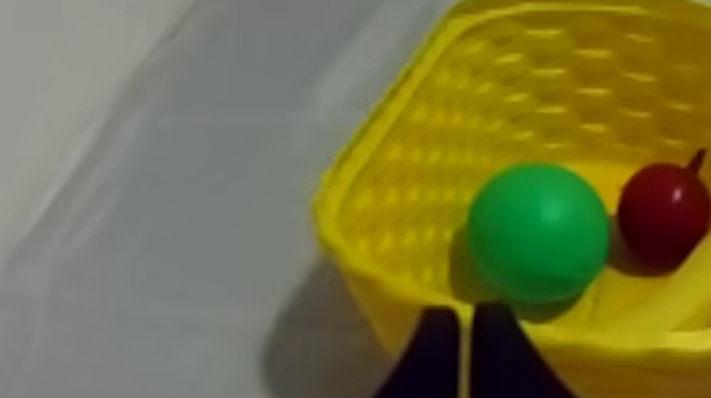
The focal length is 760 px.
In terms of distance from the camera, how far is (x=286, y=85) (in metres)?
0.562

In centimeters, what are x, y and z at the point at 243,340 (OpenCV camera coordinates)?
(-5.8, 7.2, 38.1)

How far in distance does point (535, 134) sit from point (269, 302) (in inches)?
6.71

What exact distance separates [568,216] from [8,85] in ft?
1.204

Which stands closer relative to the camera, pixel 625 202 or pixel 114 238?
pixel 625 202

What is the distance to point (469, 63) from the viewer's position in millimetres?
379

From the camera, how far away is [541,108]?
0.402m

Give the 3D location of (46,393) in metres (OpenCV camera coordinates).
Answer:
(-0.170, 0.106, 0.379)

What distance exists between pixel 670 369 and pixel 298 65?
42.8 centimetres

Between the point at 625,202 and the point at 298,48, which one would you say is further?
the point at 298,48

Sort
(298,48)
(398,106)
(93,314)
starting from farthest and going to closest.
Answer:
1. (298,48)
2. (93,314)
3. (398,106)

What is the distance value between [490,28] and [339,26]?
0.836 feet

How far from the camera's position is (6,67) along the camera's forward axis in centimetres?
46.5

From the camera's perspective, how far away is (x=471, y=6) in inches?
14.85

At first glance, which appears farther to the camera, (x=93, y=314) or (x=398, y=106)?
(x=93, y=314)

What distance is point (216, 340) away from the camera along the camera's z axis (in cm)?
38.5

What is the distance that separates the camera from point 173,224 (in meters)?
0.465

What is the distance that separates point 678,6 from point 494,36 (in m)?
0.097

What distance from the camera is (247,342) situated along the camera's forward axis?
379mm

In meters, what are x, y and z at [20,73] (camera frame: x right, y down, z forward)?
(-0.231, -0.082, 0.477)

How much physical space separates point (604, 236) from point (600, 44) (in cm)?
11.1

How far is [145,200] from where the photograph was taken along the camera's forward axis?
0.491 meters

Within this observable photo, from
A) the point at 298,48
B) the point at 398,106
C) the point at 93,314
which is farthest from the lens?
the point at 298,48
